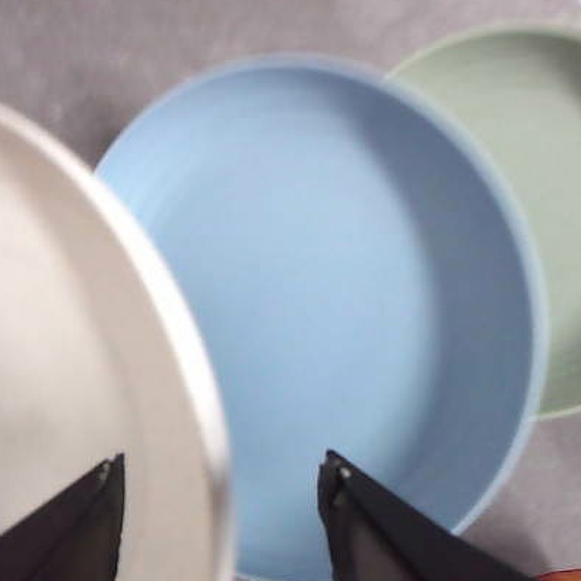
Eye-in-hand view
Q1. With respect to the gripper, is the light blue plate at (348, 251) located on the left or on the right?
A1. Right.

Q2. In the robot's wrist image, does the tool tip move up or down to aim at the light blue plate at (348, 251)?
A2. Up.

Q3. So how far away from us is the light blue plate at (348, 251) in this picture? Roughly is fine.
A3. 10 in.

Q4. Give the distance from the end effector fingertips to the green plate at (578, 127). Roughly is fine.
A4. 11 in.

